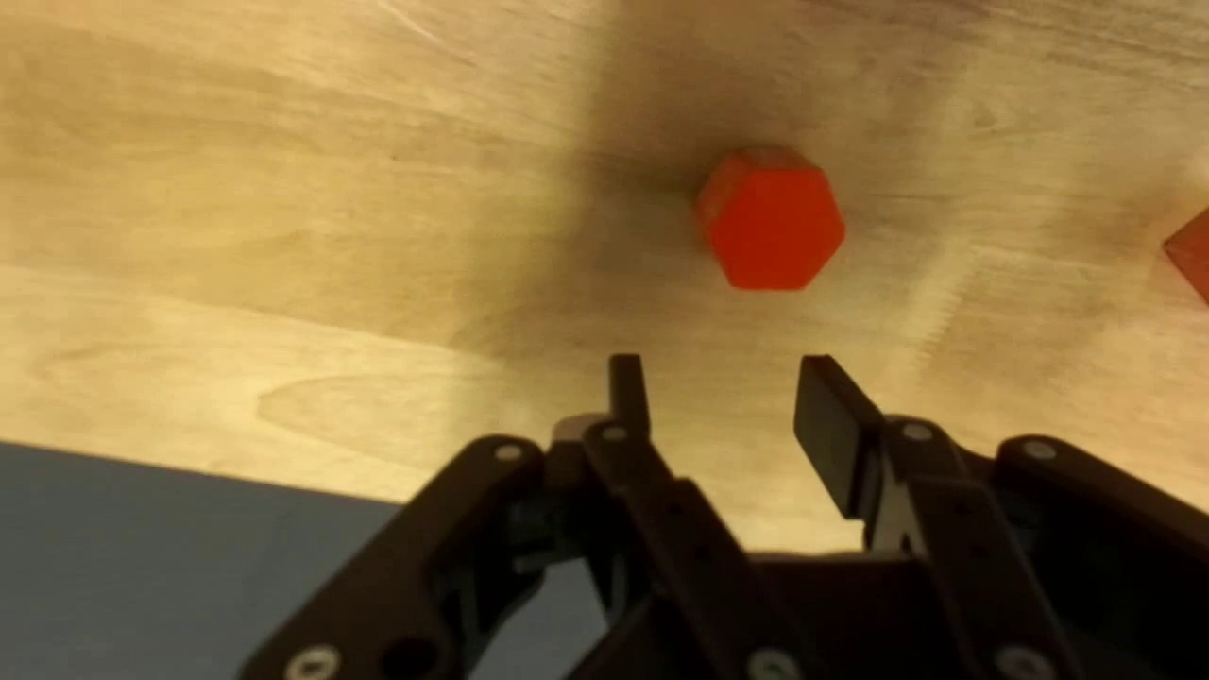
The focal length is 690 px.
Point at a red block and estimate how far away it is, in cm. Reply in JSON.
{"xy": [779, 229], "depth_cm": 17.9}
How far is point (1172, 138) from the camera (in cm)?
21.0
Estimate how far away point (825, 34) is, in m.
0.193
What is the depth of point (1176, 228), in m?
0.224
